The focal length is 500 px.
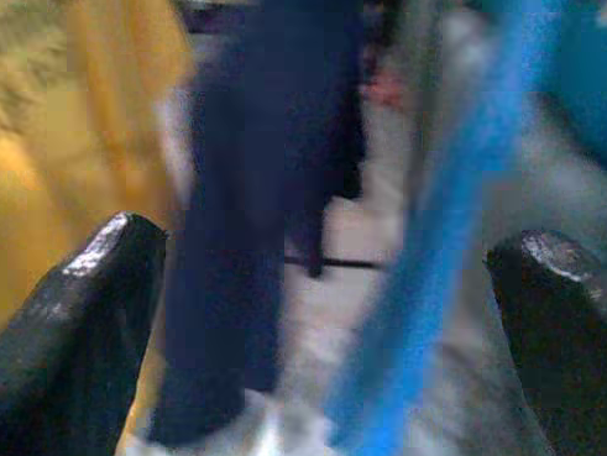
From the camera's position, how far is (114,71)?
0.36m

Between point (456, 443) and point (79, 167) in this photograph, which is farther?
point (456, 443)

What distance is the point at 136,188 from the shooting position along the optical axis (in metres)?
0.42

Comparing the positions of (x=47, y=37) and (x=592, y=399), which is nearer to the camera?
(x=592, y=399)

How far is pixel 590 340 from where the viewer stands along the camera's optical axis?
72 mm

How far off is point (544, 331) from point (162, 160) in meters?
0.40

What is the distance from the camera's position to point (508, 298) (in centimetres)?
9.4

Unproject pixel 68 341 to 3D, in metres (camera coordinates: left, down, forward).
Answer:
(0.029, 0.014, 0.061)

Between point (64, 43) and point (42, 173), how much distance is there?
0.308ft

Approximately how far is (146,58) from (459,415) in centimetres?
74.7

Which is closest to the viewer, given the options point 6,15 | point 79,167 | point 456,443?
point 6,15

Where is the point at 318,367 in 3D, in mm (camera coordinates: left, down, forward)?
(-26, 244, 883)

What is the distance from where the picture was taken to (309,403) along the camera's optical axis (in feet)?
2.77

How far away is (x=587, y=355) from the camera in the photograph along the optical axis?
0.07 m

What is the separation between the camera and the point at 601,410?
2.78 inches

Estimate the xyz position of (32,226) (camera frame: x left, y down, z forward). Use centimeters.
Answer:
(20.6, -0.1, 37.2)

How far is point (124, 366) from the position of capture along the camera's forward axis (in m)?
0.08

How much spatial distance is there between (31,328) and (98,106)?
1.124 ft

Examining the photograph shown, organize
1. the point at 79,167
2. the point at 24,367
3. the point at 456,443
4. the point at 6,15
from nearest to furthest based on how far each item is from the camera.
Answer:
the point at 24,367 < the point at 6,15 < the point at 79,167 < the point at 456,443

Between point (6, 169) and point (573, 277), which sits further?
point (6, 169)

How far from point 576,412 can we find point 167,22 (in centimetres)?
39.3

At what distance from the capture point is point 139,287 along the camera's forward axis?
0.267 ft

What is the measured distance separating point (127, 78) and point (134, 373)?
343 millimetres
